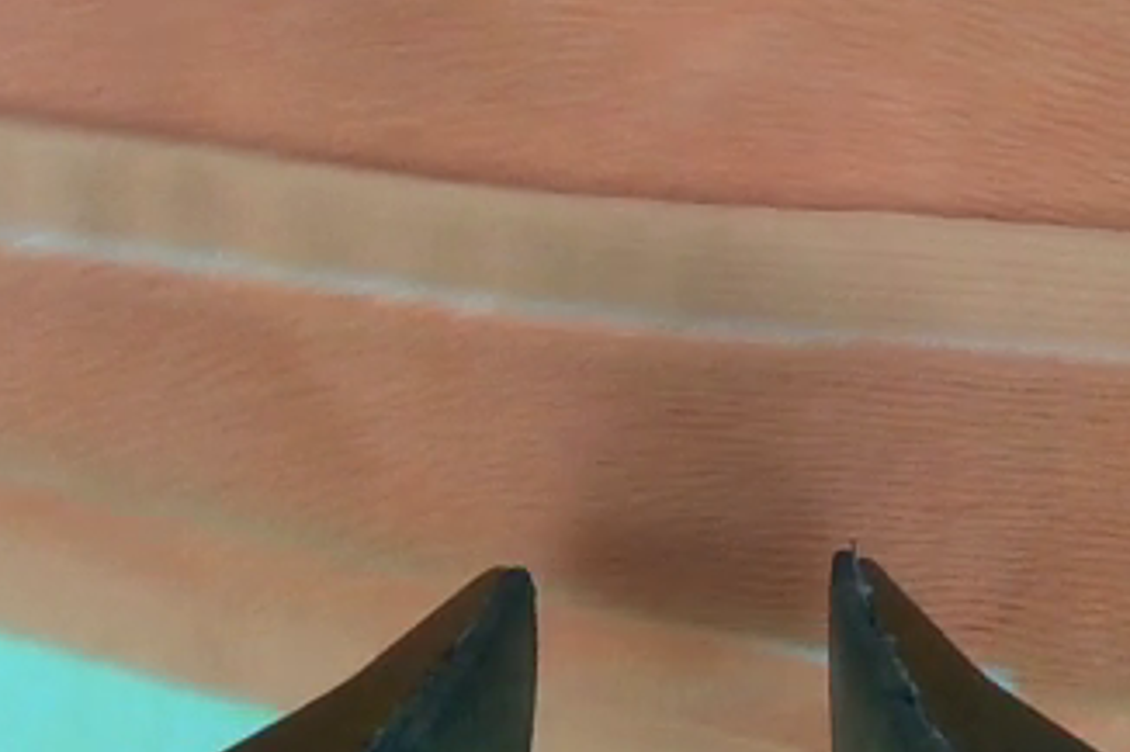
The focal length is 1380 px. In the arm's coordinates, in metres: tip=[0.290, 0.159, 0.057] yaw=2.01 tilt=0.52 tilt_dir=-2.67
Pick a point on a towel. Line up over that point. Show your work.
Towel: at (310, 95)
Where the gripper would land: (693, 475)
Gap right in the picture ≈ -0.044 m
Gap up in the picture ≈ 0.050 m
Picture right, in the arm's axes = (cos(yaw), sin(yaw)) = (cos(2.01), sin(2.01)) = (-0.425, 0.905)
Picture up, in the arm's axes = (-sin(yaw), cos(yaw)) = (-0.905, -0.425)
Move = gap right · picture right + gap up · picture up = -0.044 · (-0.425, 0.905) + 0.050 · (-0.905, -0.425) = (-0.027, -0.061) m
Target = tip + move = (0.290, 0.159) + (-0.027, -0.061) = (0.263, 0.098) m
Length of the move = √((-0.027)² + (-0.061)²) = 0.067 m
Lined up before moving (within 0.02 m)? 0.067 ≥ 0.02, so no
